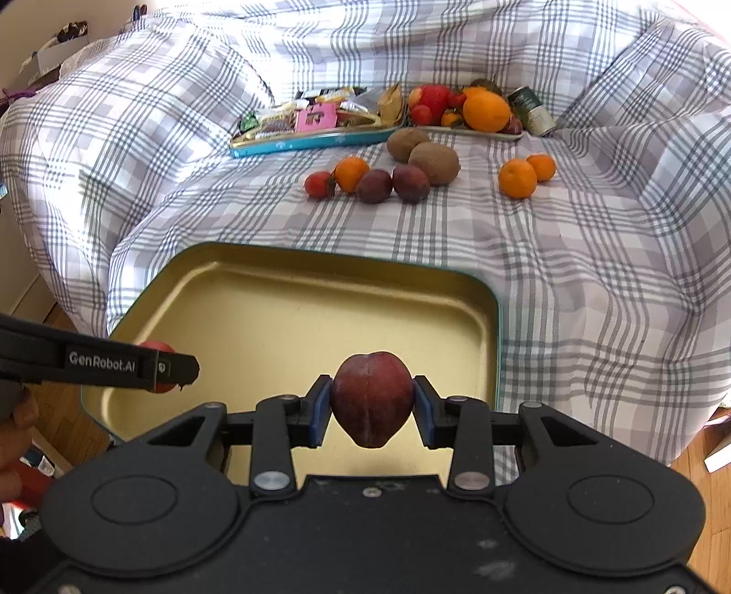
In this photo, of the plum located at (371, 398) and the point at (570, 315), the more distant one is the point at (570, 315).
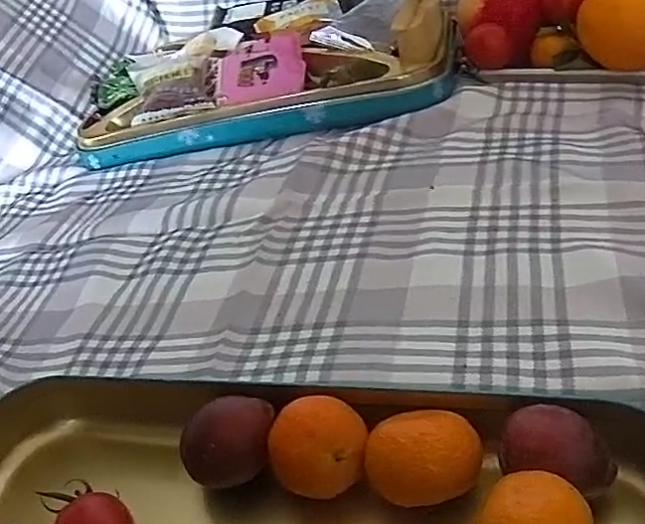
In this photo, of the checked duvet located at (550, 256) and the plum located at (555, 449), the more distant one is the checked duvet.
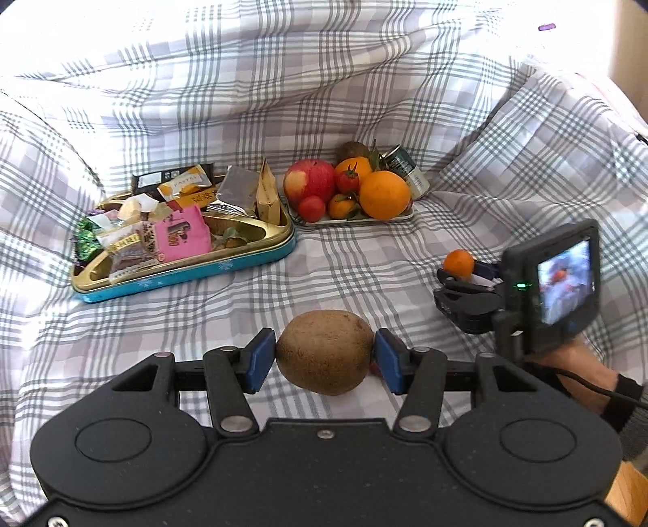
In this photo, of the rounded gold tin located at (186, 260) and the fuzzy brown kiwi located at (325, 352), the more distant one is the rounded gold tin.
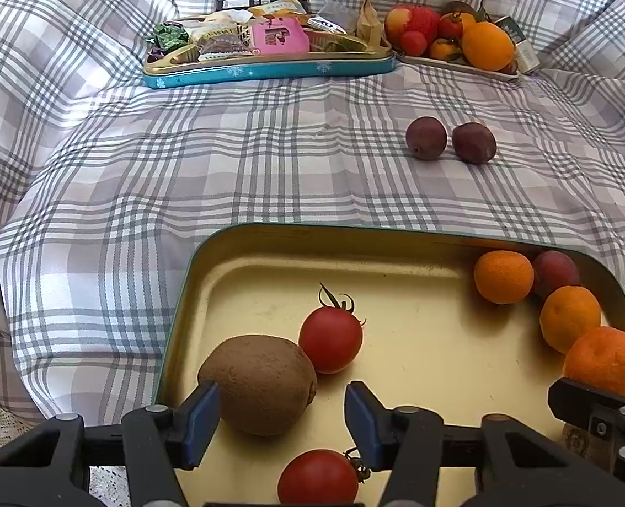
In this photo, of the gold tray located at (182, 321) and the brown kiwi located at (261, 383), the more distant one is the gold tray.
